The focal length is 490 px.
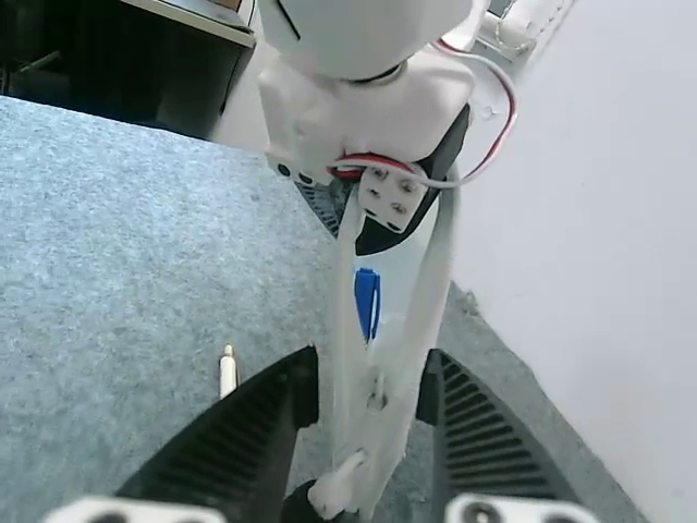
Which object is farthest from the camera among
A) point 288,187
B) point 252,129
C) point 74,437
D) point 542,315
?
point 252,129

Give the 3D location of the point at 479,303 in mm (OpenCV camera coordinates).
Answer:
(138, 47, 565)

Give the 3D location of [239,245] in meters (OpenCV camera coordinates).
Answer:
(-0.113, -0.016, 0.462)

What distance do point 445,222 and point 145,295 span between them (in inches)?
10.32

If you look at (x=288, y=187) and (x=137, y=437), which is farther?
(x=288, y=187)

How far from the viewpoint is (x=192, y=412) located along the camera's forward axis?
306 mm

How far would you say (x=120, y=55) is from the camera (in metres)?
1.12

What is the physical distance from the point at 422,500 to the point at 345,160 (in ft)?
0.86

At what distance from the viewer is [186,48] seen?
42.92 inches

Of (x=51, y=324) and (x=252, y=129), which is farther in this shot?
(x=252, y=129)

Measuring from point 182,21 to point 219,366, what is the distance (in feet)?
3.05

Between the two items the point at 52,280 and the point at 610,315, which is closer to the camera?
the point at 52,280

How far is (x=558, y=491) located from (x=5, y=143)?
19.74 inches

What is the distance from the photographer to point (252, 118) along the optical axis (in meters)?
1.04

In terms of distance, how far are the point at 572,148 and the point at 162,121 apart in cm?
101.1

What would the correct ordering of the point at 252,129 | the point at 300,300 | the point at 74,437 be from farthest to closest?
1. the point at 252,129
2. the point at 300,300
3. the point at 74,437

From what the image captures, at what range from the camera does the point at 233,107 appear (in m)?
1.11

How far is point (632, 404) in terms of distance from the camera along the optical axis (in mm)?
433

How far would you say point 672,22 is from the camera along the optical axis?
1.436 ft

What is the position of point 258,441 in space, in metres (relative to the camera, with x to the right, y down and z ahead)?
(-0.019, 0.034, 0.092)

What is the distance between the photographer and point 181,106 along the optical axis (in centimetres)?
116.9

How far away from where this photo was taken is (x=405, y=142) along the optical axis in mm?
158

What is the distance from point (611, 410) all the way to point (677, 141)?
0.800 ft
